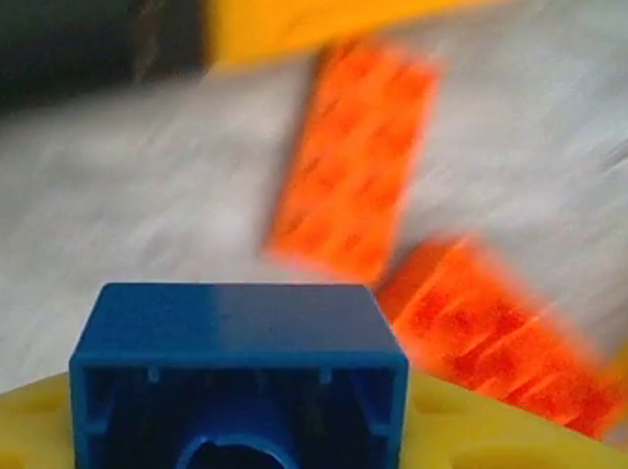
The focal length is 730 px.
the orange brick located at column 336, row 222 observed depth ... 7.5 in
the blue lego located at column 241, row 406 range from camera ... 3.0 in
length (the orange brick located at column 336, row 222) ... 2.4 in
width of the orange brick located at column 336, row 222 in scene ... 1.2 in
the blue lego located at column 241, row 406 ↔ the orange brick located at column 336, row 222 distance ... 4.7 in
